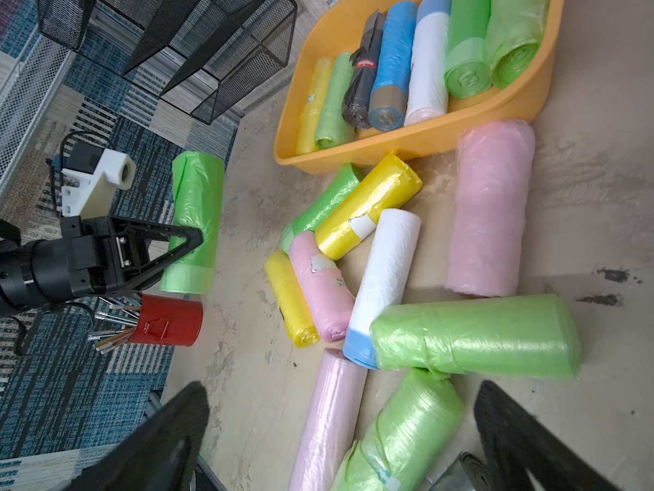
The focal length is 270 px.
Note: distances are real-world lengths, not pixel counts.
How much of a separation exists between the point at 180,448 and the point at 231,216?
61.5 centimetres

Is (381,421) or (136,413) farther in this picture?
(136,413)

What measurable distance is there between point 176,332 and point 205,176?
1.303 ft

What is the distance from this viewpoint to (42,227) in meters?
0.582

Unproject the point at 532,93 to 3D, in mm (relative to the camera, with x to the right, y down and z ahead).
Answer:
(154, -106, 198)

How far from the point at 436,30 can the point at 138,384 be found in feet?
2.883

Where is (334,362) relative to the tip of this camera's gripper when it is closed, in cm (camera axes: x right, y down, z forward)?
(0.3, 5.7, 17.7)

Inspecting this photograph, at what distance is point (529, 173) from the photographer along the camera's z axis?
0.215 metres

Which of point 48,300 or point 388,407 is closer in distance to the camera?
point 388,407

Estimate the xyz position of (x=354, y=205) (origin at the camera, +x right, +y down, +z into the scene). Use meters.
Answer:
(0.032, -0.043, 0.313)

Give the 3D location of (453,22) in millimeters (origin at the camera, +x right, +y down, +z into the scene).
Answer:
(133, -218, 281)

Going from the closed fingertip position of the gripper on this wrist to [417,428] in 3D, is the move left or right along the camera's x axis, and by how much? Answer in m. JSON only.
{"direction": "right", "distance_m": 0.062}

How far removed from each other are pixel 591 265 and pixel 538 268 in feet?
0.105

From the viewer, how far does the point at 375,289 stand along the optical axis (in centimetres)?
26.8

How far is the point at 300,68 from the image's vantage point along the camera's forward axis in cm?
45.2

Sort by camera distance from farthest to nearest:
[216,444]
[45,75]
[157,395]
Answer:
[157,395], [45,75], [216,444]

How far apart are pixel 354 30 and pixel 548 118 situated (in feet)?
1.073

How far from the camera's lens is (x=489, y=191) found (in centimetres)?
21.0

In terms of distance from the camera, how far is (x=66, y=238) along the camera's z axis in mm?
251

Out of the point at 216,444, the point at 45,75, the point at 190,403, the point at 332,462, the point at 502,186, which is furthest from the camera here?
the point at 45,75

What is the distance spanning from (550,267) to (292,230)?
29.5 cm

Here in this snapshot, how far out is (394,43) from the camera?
336 millimetres

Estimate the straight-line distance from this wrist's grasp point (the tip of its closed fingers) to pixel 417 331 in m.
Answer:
0.139

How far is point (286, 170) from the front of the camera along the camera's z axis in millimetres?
538

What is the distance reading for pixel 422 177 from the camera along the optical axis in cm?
31.1

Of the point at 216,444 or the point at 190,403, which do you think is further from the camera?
the point at 216,444

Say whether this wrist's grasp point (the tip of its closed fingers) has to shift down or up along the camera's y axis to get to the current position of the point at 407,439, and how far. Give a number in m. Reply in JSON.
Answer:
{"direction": "down", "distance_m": 0.085}
